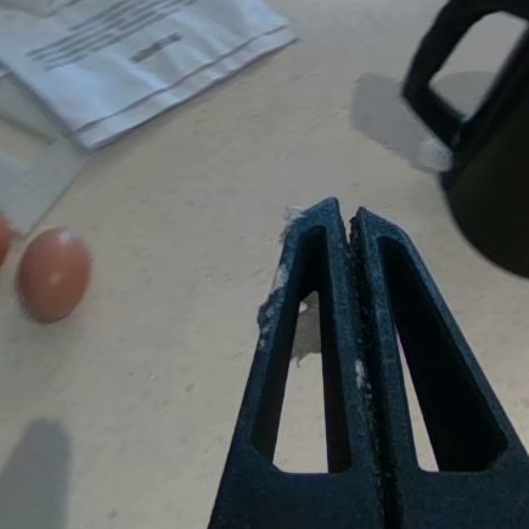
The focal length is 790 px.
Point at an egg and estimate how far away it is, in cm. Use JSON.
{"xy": [54, 268], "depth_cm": 48.0}
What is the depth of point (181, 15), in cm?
65.5
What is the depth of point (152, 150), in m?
0.582
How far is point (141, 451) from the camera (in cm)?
46.8
